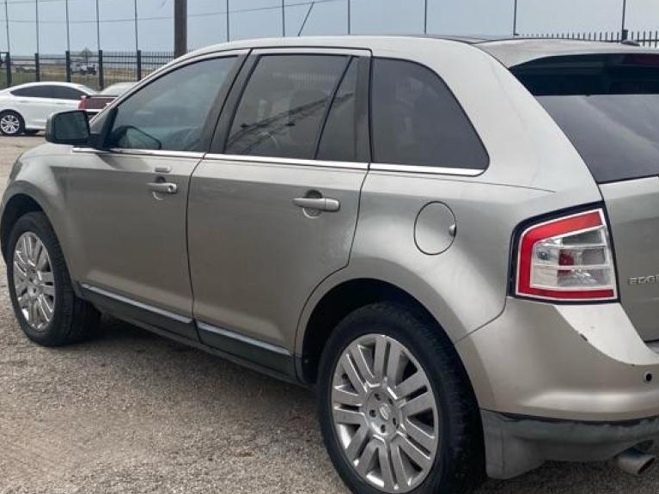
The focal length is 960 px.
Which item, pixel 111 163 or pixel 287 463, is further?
pixel 111 163

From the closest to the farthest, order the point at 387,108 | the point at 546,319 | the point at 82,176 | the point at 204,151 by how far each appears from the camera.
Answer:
the point at 546,319 < the point at 387,108 < the point at 204,151 < the point at 82,176

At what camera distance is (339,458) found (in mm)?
3608

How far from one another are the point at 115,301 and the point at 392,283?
6.67 feet

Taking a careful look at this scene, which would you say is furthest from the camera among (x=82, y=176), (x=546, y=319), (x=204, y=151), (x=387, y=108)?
(x=82, y=176)

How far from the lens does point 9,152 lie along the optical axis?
19.8 meters

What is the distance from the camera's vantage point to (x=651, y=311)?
9.63ft

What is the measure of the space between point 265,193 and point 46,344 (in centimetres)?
231

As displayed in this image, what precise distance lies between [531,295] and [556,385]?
28 cm

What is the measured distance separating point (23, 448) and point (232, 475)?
94 centimetres

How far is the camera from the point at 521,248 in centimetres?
290

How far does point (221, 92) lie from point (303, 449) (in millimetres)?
1612

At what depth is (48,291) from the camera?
18.0ft

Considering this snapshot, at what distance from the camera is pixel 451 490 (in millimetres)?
3192

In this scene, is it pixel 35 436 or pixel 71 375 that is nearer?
pixel 35 436

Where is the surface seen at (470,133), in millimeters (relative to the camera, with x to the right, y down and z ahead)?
(477, -385, 3222)

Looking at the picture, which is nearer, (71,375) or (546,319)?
(546,319)

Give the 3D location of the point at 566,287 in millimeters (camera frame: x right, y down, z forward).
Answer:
(719, 123, 2863)

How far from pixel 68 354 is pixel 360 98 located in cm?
265

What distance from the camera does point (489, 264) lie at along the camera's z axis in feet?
9.75

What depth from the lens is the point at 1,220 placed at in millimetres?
5965

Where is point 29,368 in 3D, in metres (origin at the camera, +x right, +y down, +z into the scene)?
(-1.56, 0.64, 5.28)

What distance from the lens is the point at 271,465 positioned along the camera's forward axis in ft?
13.0
